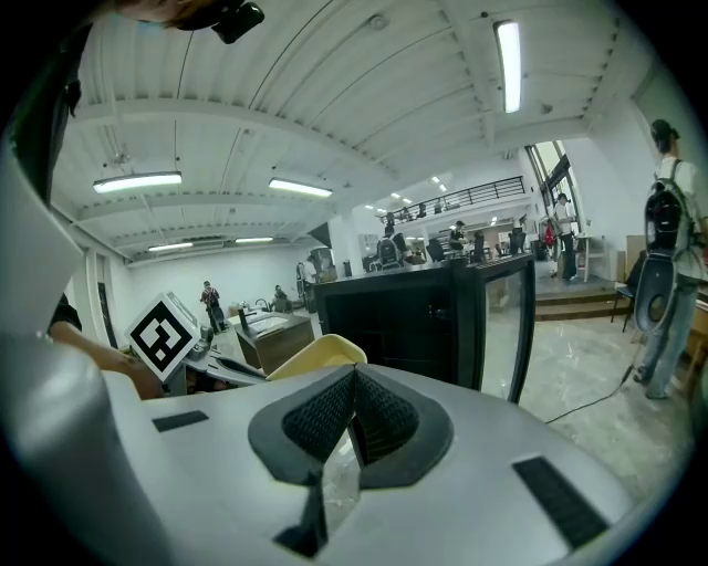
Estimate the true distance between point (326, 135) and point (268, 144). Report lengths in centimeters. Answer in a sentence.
The Euclidean distance from point (326, 135) to point (268, 144) measures 77.9 centimeters.

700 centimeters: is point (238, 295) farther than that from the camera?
no

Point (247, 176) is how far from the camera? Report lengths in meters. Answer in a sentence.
The depth of point (247, 176) is 2.170 meters.

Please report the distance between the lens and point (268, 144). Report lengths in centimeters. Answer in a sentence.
Point (268, 144) has a depth from the camera of 166.0 centimeters.

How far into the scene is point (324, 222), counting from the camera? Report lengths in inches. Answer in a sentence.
In camera coordinates, point (324, 222) has a depth of 194.2 inches.

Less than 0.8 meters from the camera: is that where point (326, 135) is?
no

